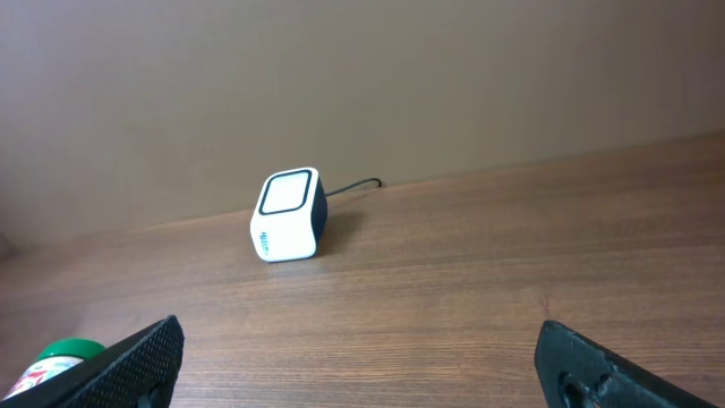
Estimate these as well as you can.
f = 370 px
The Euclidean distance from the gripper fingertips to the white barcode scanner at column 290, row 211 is 407 mm.
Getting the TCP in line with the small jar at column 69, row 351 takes 269 mm left and 194 mm down.
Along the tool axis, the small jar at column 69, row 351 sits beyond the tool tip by 175 mm.
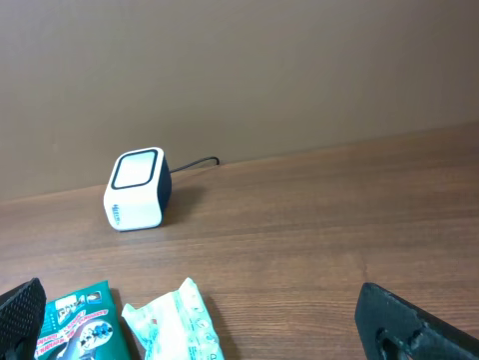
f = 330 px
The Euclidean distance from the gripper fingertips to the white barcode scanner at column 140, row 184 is 410 mm.
